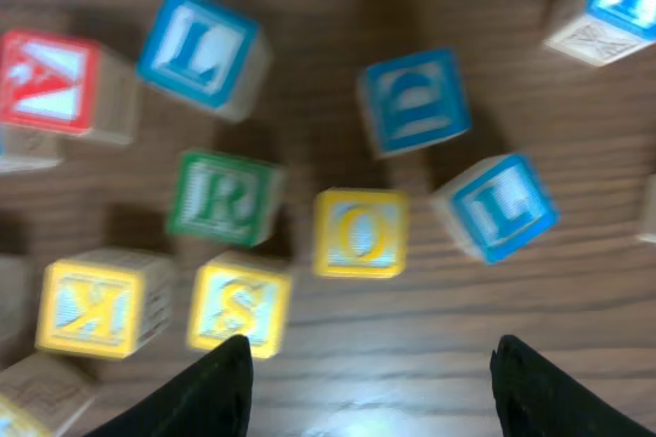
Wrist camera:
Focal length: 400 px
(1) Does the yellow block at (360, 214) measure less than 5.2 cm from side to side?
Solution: yep
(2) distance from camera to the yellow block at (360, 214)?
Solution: Roughly 13.7 cm.
